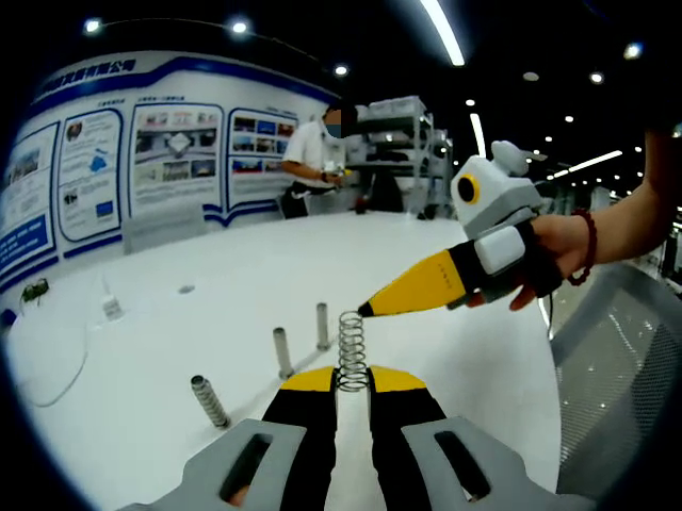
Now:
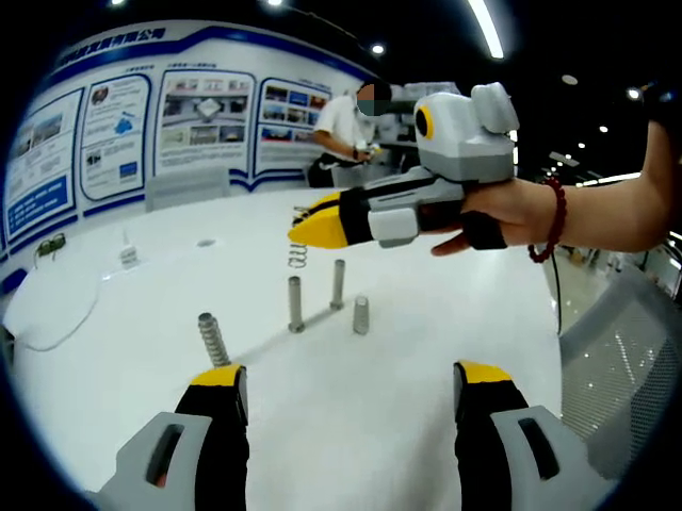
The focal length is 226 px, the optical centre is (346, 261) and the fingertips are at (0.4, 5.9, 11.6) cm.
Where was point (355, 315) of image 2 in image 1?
[341, 353]
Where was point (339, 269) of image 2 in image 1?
[321, 313]
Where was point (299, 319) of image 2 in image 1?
[289, 366]
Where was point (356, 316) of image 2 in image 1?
[343, 354]
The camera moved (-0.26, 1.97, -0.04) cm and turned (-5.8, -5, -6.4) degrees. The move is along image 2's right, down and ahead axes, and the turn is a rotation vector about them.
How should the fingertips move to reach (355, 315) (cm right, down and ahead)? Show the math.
Match in image 1: (341, 353)
Lens distortion: too large to triangulate
Estimated depth: about 24.1 cm
Right of the camera = (x - centre x) * depth / focal length = (355 - 346) * 24.1 / 226 = 1.0 cm
Down from the camera = (y - centre y) * depth / focal length = (315 - 261) * 24.1 / 226 = 5.8 cm
Offset = (right, down, depth) - fingertips = (1.0, 5.8, 24.1) - (0.4, 5.9, 11.6) = (0.6, -0.1, 12.5) cm
If I closed now, would that point be between the fingertips? no
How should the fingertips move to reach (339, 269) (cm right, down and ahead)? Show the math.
Match in image 1: (321, 313)
Lens distortion: small
With the camera's turn undone = (321, 313) rotated by (5.8, 5, 6.4) degrees = (337, 287)
Shift in y = 287 - 269 = 18 px
Pixels from centre = 287 - 261 = 26 px
Depth = (focal length * move down - pixels from centre * move ahead) / shift = (226 * 1.97 - 26 * (-0.04)) / 18 = (445.22 - (-1.04)) / 18 = 446.26 / 18 = 24.8 cm
Right of the camera = (x - centre x) * depth / focal length = (339 - 346) * 24.8 / 226 = -0.8 cm
Down from the camera = (y - centre y) * depth / focal length = (269 - 261) * 24.8 / 226 = 0.9 cm
Offset = (right, down, depth) - fingertips = (-0.8, 0.9, 24.8) - (0.4, 5.9, 11.6) = (-1.2, -5.0, 13.2) cm
If I closed now, would that point be between the fingertips? no
